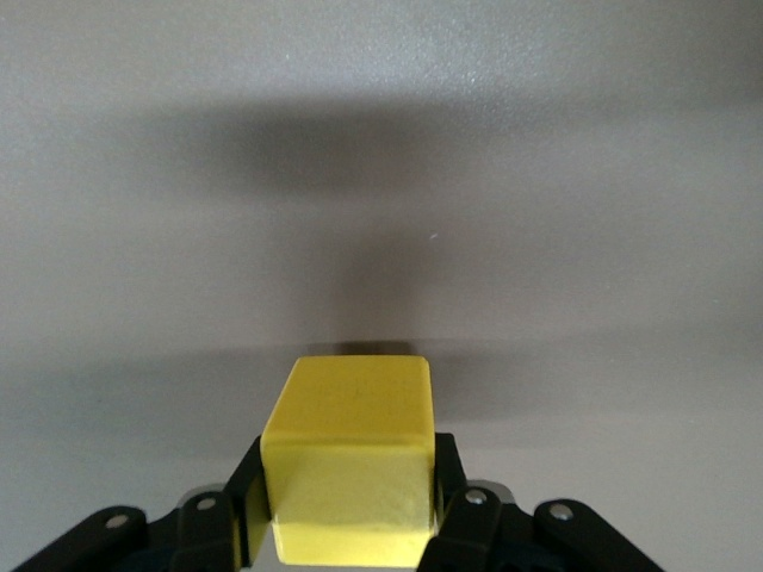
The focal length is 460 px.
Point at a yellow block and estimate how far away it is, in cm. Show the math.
Pixel: (348, 437)
Edges: (264, 461), (433, 461)
Apparent size = 433 - 264 = 169 px
Physical size ~ 4.8 cm
Distance from the camera = focal length * physical size / apparent size = 460 * 4.8 / 169 = 13.1 cm
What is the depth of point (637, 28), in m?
0.14
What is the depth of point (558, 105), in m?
0.15
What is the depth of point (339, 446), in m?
0.13
